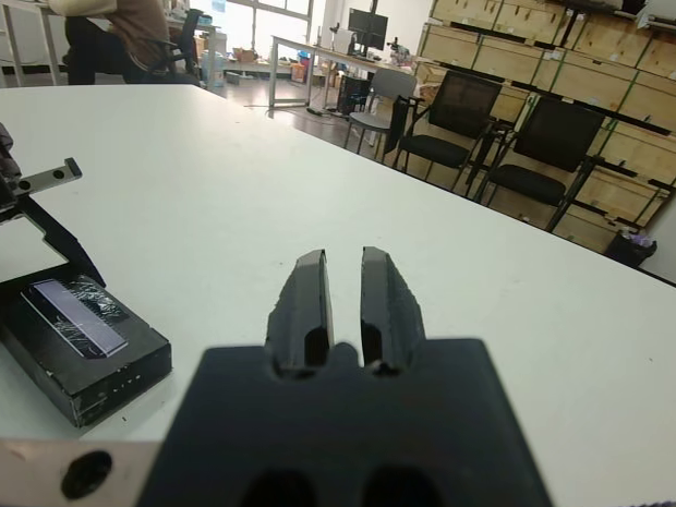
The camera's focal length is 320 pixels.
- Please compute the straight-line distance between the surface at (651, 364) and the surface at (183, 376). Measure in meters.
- 0.418m.
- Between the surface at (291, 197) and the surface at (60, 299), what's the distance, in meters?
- 0.287m.
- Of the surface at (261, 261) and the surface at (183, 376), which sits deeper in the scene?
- The surface at (261, 261).
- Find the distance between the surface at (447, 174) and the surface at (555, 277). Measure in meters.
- 2.175m.
